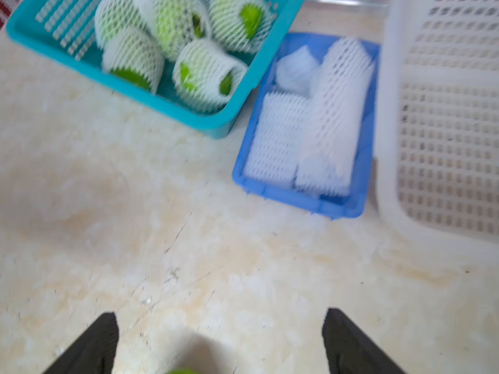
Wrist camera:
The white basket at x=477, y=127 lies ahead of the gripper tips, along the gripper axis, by 24 cm.
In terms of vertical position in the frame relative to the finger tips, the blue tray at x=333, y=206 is further up.
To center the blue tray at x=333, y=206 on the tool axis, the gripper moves 12 cm right and 4 cm down.
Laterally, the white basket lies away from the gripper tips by 31 cm right.
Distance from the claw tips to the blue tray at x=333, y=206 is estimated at 20 cm.
